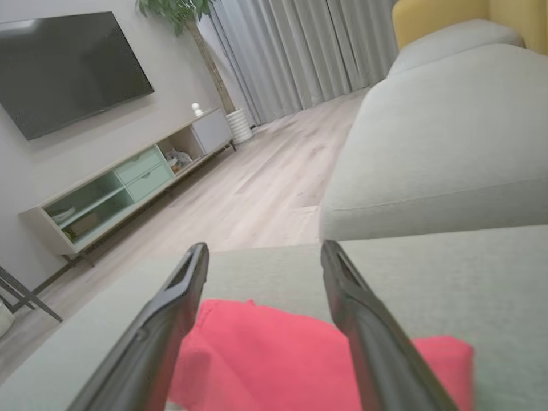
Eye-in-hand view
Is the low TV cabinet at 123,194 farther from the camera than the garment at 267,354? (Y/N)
Y.
